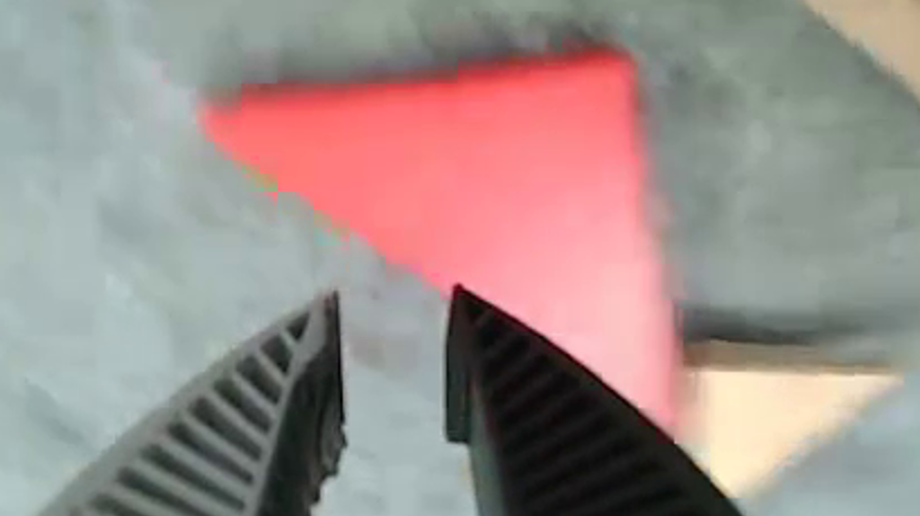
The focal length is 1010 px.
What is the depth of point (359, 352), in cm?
18.9
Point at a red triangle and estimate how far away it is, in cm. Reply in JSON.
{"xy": [494, 179], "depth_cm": 16.9}
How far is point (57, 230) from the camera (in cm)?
18.6
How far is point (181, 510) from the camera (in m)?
0.091
